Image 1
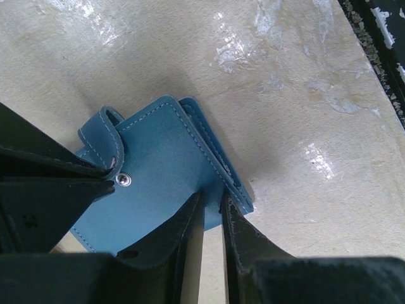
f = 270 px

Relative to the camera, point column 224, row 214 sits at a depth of 4.3 in.
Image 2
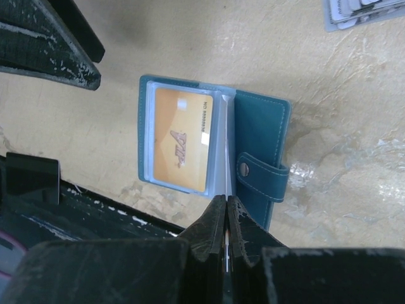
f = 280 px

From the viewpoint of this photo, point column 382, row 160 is 7.5 in away.
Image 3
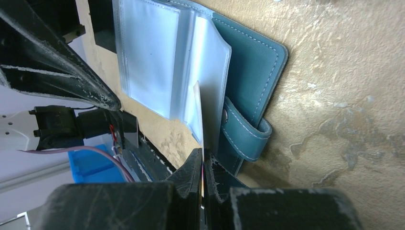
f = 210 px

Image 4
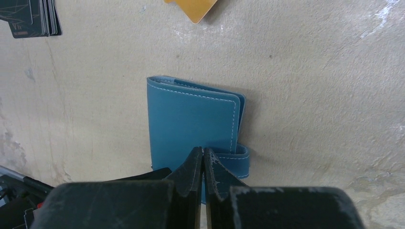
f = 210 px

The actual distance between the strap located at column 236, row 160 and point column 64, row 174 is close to 10.9 in.
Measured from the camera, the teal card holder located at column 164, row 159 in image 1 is 5.5 in away.
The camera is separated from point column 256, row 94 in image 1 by 5.2 in.
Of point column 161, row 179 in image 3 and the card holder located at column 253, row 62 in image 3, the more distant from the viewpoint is point column 161, row 179 in image 3.
